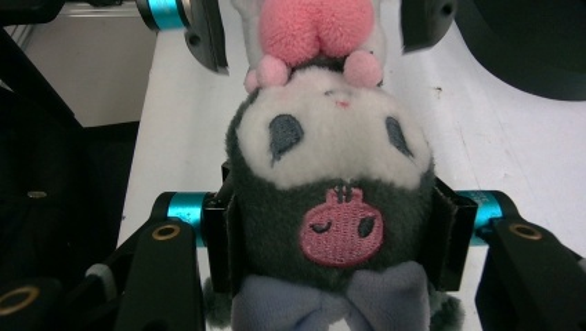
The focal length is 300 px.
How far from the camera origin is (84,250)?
1.015 feet

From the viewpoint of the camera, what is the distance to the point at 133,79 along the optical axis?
3.818 ft

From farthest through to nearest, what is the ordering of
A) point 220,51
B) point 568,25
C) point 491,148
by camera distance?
point 568,25 > point 491,148 > point 220,51

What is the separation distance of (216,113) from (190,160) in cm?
4.7

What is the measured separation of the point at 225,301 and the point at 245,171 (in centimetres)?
3.1

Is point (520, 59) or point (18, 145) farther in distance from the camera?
point (18, 145)

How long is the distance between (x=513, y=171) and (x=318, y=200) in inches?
9.13

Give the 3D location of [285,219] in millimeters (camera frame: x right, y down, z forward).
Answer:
(-1, 10, 55)

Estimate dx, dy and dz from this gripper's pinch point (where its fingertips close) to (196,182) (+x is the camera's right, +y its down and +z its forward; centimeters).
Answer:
(-8.1, 0.7, 11.4)

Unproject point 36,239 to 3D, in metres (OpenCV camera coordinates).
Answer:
(-0.223, 0.065, 0.260)

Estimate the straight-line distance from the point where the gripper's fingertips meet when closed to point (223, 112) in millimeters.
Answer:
166

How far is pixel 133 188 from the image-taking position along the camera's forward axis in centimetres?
22.6

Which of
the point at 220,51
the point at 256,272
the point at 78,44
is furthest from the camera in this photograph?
the point at 78,44

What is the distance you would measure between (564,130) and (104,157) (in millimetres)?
497

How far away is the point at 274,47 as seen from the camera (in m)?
0.064

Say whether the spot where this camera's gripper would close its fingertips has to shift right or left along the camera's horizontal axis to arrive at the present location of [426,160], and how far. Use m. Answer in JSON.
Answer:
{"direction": "right", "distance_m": 0.019}

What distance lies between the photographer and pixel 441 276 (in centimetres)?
7.0

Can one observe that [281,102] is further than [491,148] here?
No

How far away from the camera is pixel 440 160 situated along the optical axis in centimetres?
22.8

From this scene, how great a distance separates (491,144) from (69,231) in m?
0.389

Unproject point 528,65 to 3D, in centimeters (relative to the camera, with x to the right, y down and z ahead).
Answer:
(18.7, -7.9, 23.7)

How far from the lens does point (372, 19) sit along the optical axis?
0.213 ft

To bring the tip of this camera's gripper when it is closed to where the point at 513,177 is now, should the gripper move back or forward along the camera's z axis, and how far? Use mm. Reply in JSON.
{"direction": "forward", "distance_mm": 108}

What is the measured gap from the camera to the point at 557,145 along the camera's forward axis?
23.0 centimetres

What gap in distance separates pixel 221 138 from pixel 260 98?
187 mm

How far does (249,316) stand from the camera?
0.188 ft
